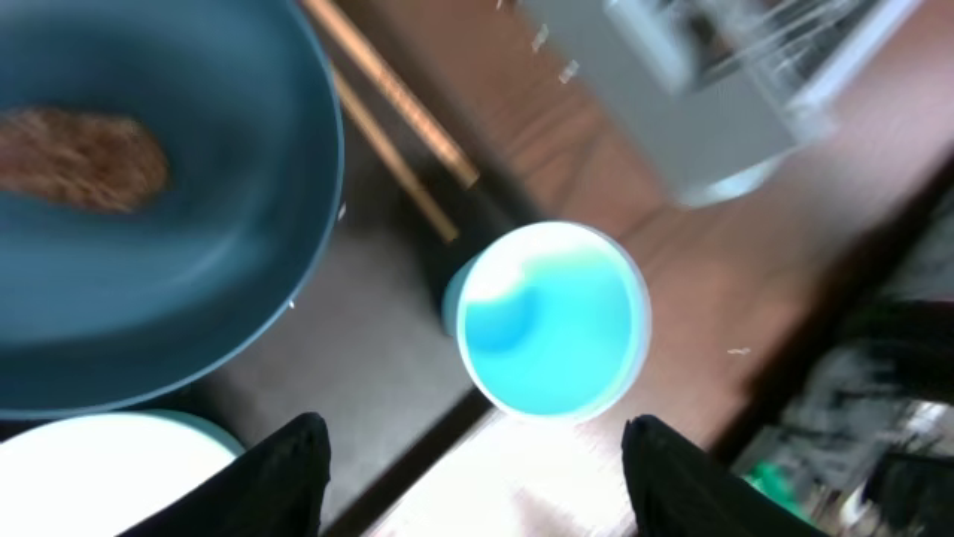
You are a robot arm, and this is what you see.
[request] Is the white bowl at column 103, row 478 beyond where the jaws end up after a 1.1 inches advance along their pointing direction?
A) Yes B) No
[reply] A) Yes
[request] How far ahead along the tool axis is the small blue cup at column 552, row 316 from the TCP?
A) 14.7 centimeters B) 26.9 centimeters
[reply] A) 14.7 centimeters
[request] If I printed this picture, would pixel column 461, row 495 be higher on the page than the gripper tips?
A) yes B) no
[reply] B) no
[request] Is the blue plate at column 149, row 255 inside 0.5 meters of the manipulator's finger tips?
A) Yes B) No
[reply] A) Yes
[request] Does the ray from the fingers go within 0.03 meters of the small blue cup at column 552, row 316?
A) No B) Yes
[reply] A) No
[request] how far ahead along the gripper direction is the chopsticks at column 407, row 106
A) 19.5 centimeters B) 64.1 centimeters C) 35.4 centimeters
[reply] A) 19.5 centimeters
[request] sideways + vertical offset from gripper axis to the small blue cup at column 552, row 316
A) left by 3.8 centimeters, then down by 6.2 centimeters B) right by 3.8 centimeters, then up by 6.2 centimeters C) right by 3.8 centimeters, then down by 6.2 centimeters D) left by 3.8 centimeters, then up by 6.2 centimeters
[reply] C) right by 3.8 centimeters, then down by 6.2 centimeters
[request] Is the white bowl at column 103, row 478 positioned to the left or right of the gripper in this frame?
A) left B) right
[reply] A) left
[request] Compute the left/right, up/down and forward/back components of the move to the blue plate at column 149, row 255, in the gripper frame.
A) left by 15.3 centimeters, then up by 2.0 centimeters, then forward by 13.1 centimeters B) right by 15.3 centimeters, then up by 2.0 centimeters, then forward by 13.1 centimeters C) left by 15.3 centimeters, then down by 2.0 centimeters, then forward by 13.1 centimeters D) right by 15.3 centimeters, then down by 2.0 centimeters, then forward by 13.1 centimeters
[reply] C) left by 15.3 centimeters, then down by 2.0 centimeters, then forward by 13.1 centimeters
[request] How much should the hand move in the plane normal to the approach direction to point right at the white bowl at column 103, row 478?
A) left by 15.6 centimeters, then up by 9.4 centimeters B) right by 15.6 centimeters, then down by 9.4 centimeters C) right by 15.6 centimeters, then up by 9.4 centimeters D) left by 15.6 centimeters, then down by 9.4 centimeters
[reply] D) left by 15.6 centimeters, then down by 9.4 centimeters
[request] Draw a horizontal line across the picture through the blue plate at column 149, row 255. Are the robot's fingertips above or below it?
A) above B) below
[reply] B) below
